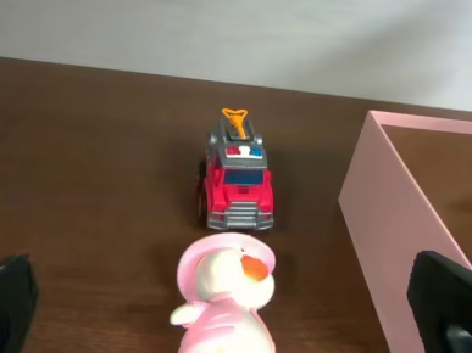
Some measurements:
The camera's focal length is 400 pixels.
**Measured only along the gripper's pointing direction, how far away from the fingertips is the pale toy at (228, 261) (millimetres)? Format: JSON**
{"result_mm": 120}

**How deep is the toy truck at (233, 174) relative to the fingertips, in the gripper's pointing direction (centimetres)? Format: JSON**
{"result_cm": 19.7}

